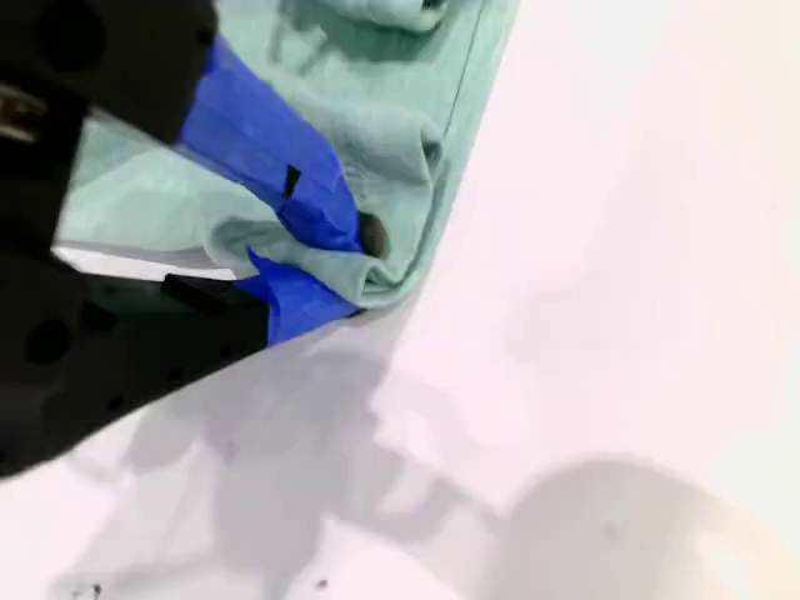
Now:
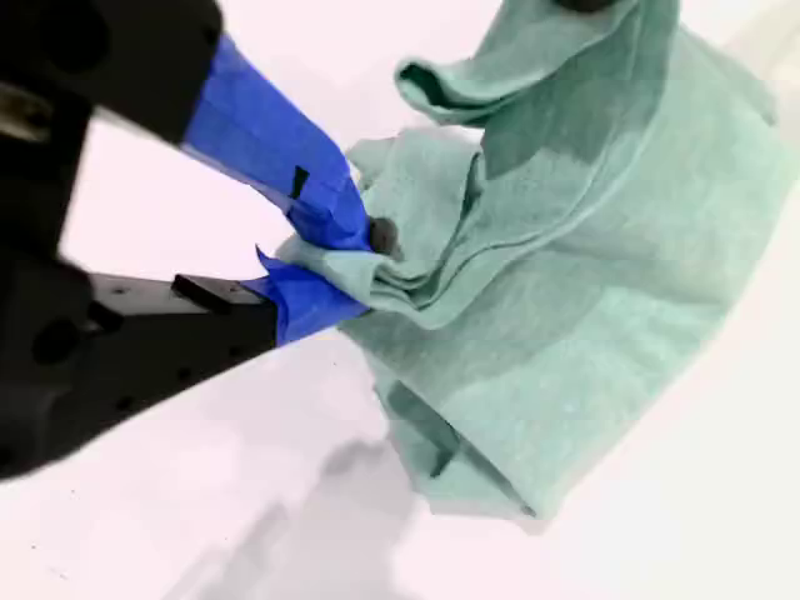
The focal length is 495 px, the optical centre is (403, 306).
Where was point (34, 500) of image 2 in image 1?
out of view
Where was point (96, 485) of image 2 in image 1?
out of view
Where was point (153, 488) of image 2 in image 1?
out of view
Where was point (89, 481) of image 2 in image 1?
out of view
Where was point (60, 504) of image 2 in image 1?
out of view
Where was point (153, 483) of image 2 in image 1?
out of view
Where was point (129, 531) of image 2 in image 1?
out of view
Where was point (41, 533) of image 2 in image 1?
out of view
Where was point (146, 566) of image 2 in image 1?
out of view
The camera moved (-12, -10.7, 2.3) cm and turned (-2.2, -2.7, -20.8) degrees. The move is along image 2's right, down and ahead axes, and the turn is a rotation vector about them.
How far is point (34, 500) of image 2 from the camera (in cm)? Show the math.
Match in image 1: out of view, so can't triangulate
Depth by eye ≈ 25.5 cm
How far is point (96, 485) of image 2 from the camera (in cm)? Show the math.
Match in image 1: out of view, so can't triangulate
Depth by eye ≈ 24.3 cm
